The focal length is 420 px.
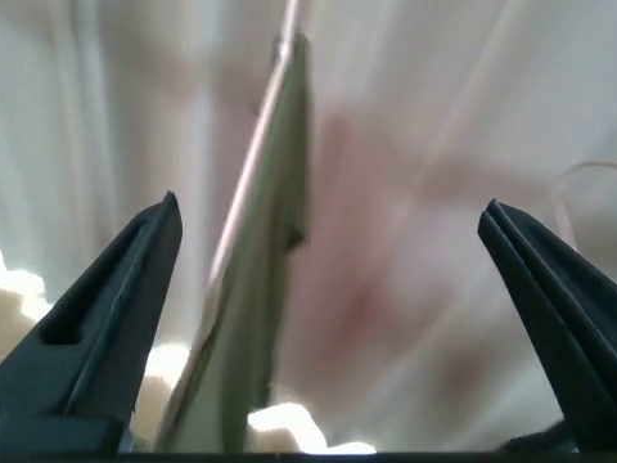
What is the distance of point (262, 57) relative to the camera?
459 millimetres

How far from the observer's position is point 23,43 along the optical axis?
1.686 ft

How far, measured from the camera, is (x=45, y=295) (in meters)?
1.003

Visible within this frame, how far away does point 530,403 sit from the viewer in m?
0.748

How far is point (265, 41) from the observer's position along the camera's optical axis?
1.462 ft

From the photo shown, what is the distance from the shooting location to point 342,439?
107.3cm

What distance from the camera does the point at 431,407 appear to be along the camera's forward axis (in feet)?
2.787

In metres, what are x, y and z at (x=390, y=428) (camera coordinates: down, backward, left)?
(0.455, -0.960, -0.189)

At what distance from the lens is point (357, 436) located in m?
1.031

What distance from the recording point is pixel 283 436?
3.296ft
